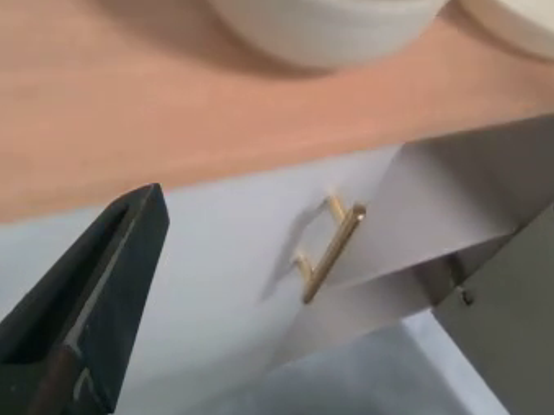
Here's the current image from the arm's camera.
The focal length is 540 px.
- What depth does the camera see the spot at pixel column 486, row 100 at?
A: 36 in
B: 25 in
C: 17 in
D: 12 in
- D
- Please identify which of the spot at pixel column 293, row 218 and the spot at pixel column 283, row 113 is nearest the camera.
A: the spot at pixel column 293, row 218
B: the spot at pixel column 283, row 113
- B
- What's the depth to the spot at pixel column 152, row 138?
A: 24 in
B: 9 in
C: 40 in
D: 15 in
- B
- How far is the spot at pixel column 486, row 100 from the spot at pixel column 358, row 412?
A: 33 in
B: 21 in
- A
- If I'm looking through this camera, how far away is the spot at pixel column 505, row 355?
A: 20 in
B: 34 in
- B
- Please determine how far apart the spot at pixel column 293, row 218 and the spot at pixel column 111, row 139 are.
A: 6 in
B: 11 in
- A
